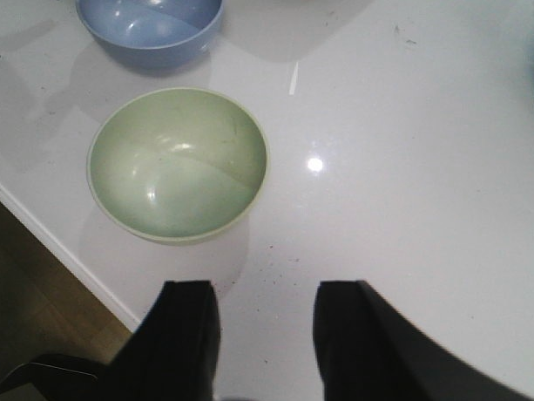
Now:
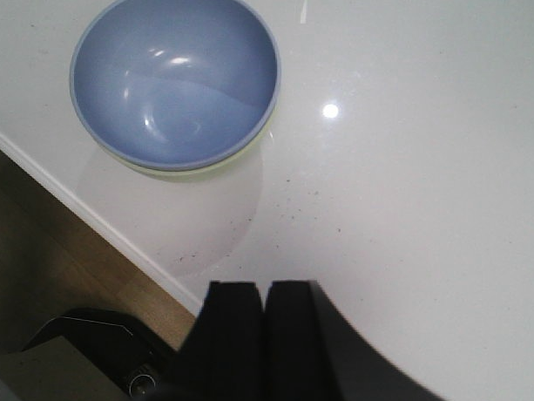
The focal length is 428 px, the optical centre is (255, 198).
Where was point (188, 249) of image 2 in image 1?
hidden
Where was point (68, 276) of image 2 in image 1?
[41, 319]
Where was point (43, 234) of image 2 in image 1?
[21, 275]
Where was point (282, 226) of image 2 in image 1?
[264, 290]
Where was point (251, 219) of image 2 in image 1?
[235, 282]
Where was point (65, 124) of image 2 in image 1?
[67, 182]
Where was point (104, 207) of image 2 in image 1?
[96, 264]
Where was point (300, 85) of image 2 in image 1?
[286, 159]
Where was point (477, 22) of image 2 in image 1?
[446, 113]
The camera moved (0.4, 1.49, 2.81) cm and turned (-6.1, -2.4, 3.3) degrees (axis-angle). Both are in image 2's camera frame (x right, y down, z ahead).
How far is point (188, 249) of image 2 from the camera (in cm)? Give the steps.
Same point in image 1: hidden, so can't triangulate
Depth by eye ≈ 31.3 cm
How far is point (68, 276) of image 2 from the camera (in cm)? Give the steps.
Same point in image 1: (41, 319)
Lens distortion: small
Without the rotation = (41, 319) rotated by (6.1, 2.4, -3.3) degrees = (74, 280)
Parallax in x = 74 − 68 = 6 px, too small to triangulate
Depth by eye ≈ 110.6 cm
